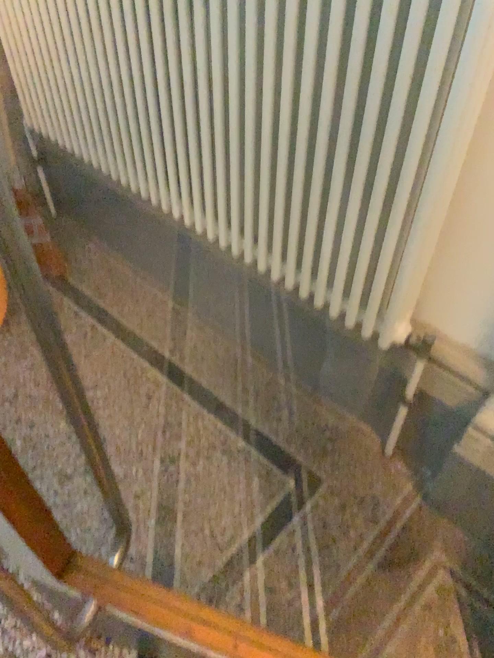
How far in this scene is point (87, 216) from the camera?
215cm

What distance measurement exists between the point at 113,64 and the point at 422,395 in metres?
1.10

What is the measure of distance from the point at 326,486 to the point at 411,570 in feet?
0.92

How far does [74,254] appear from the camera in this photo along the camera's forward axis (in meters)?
2.07

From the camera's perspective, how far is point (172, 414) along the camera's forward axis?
1.61 metres

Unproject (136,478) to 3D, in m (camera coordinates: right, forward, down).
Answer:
(-0.29, 1.47, 0.42)

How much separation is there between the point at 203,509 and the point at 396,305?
2.37 feet

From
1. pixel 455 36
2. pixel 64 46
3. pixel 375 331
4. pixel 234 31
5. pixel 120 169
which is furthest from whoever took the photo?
pixel 120 169

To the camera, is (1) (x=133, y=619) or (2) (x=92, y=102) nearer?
(1) (x=133, y=619)

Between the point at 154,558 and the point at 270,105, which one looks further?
the point at 154,558

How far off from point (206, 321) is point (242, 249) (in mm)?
456

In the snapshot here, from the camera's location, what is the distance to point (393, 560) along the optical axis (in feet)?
4.34

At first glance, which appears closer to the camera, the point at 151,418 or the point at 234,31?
the point at 234,31

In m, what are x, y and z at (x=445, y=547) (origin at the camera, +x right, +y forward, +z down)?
(0.48, 1.33, 0.55)

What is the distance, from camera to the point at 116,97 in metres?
1.43

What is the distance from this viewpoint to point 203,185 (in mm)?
1407

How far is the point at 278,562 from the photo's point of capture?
1324 millimetres

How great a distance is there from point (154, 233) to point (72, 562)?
120 cm

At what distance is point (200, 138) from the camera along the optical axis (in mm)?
1293

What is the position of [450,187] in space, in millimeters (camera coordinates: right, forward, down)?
(259, 695, -170)

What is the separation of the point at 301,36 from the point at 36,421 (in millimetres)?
1233

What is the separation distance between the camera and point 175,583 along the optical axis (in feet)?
4.25

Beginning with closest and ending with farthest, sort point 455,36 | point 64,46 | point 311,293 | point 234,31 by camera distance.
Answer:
point 455,36 < point 234,31 < point 311,293 < point 64,46
